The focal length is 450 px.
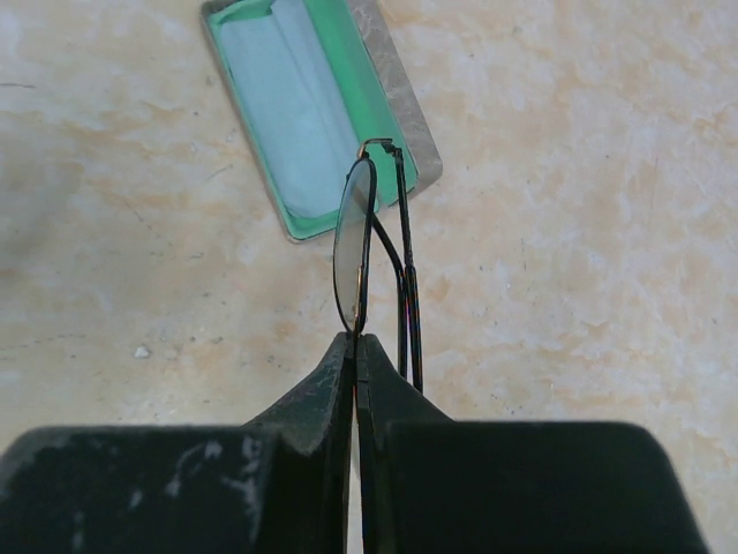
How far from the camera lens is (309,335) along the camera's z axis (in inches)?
11.62

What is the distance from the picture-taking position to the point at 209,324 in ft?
0.913

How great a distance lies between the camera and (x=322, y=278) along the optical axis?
30.1 centimetres

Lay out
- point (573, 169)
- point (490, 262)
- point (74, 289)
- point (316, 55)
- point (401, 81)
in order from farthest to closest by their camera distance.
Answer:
point (573, 169)
point (490, 262)
point (316, 55)
point (74, 289)
point (401, 81)

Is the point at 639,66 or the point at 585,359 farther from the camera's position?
the point at 639,66

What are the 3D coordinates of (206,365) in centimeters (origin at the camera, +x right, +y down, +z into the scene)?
(-9.9, 5.2, 27.6)

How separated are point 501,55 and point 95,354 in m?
0.357

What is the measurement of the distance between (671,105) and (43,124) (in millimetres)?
491

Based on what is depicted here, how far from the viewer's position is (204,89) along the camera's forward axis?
0.289 meters

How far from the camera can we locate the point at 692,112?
411mm

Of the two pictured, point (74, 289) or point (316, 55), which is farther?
point (316, 55)

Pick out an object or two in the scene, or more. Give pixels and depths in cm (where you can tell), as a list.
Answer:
- open grey case (398, 97): 23.5 cm
- light blue cloth (275, 106): 29.5 cm
- sunglasses (354, 245)

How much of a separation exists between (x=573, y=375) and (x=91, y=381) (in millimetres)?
333

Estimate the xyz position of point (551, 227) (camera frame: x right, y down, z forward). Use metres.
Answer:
(0.144, -0.042, 0.356)

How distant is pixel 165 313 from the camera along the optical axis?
0.272 metres

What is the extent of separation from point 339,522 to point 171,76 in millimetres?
301

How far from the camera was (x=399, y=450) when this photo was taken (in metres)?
0.034

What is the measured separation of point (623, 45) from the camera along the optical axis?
0.394 m
